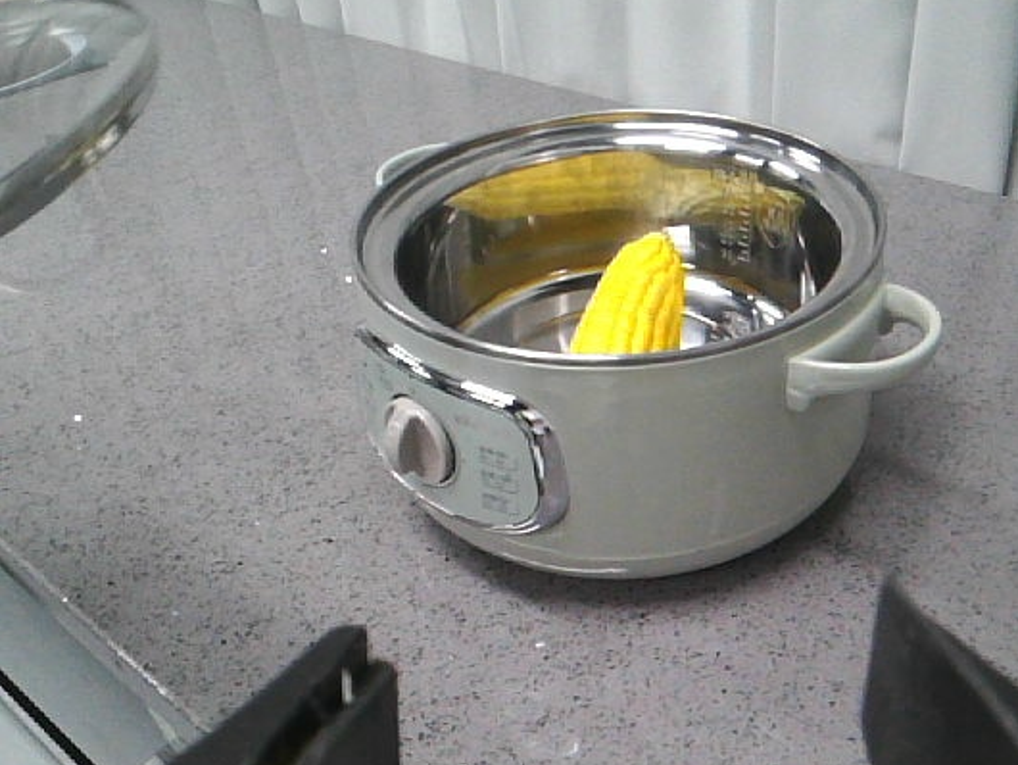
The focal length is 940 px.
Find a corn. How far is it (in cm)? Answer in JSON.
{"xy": [632, 316], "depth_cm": 43.6}
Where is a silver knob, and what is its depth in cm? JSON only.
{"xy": [417, 448], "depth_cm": 38.5}
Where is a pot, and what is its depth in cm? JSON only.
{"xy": [671, 460], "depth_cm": 36.7}
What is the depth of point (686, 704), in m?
0.39
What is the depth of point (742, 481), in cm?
38.3
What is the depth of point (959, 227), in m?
0.69
